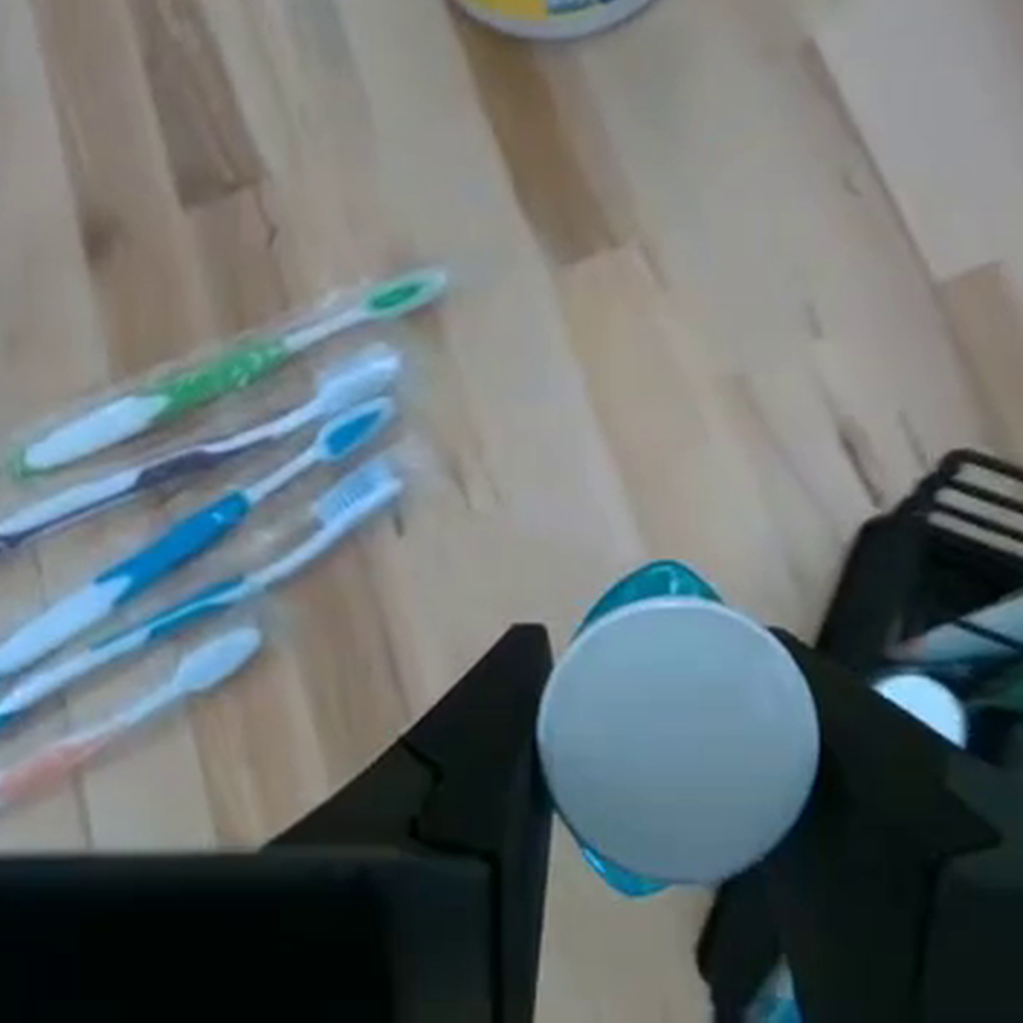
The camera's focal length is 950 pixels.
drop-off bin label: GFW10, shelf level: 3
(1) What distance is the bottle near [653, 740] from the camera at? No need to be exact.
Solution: 3 inches
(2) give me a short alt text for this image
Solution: robot gripper above toothbrushes on wood
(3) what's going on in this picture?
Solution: a black gripper is holding a teal item with a round white cap over a wooden surface, with a row of toothbrushes on the left and a black basket on the right.
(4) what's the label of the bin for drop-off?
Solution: the drop-off bin label is GFW10.
